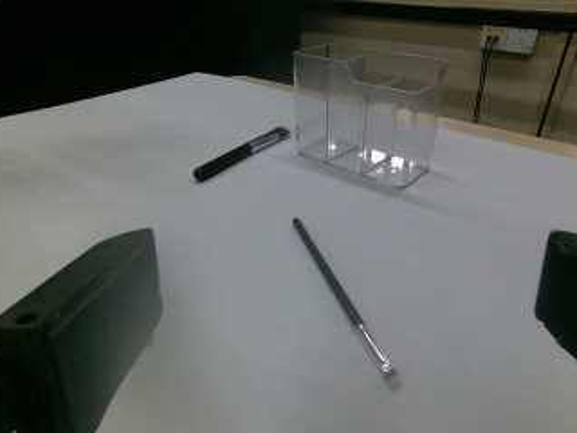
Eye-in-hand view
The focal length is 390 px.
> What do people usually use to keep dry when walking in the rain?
An umbrella or a raincoat
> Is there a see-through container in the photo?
Yes, there is.
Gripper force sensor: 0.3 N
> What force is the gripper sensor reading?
0.3 N
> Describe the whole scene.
A white tabletop holds two dark-handled brushes and a clear plastic organizer with compartments. Dark gripper fingers show at the left and right edges. Behind the table there is a beige surface with a wall socket and cables, and a dark area on the left.
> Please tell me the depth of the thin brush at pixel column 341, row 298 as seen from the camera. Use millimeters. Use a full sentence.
The depth of the thin brush at pixel column 341, row 298 is 226 millimeters.
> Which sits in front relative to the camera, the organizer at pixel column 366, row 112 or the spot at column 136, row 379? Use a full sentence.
Of the organizer at pixel column 366, row 112 and the spot at column 136, row 379, the lower depth value goes to the spot at column 136, row 379.
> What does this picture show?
It shows two brushes and a clear divided holder on a white table, seen from between dark gripper fingers.
